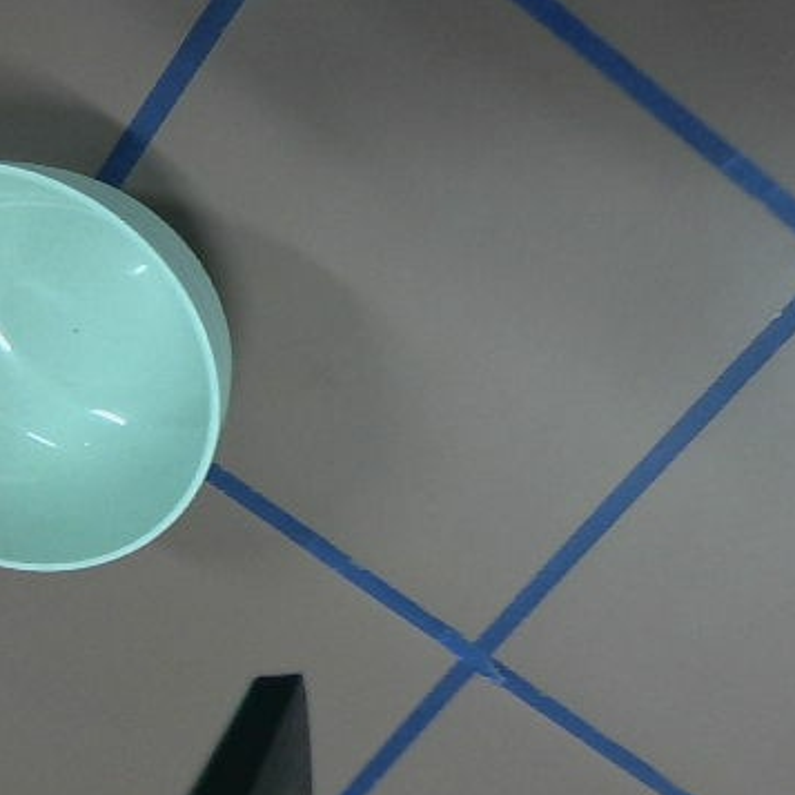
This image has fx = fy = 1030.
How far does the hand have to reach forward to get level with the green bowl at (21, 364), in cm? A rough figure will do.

Still 25cm.

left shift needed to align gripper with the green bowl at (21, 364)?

yes

